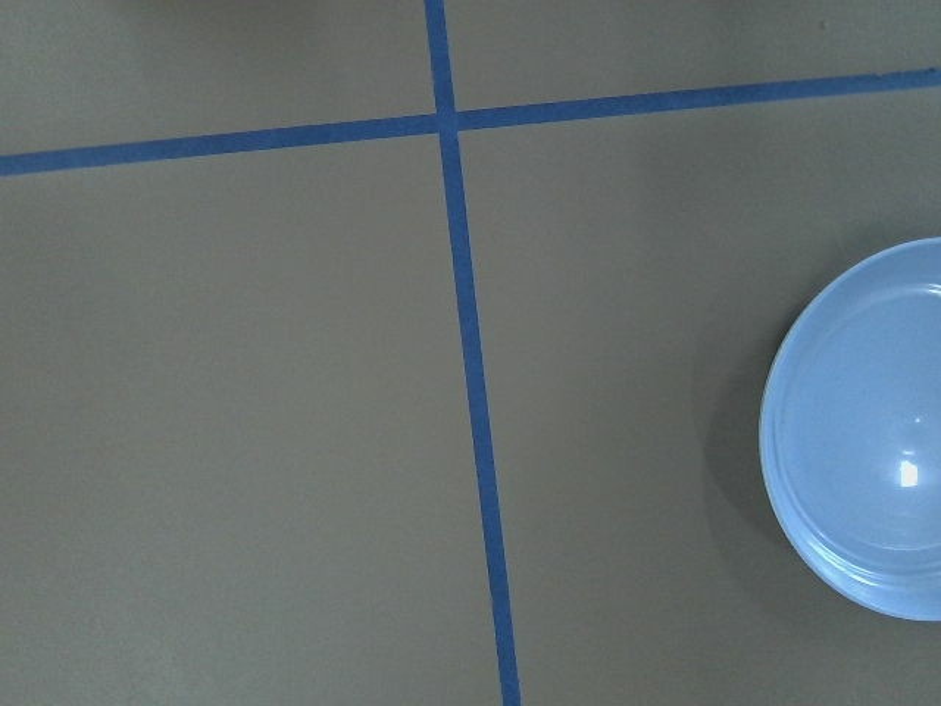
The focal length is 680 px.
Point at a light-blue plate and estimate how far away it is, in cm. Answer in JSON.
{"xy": [868, 443], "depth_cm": 37.7}
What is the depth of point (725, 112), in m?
0.365
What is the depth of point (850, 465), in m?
0.377
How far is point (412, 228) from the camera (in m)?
0.359
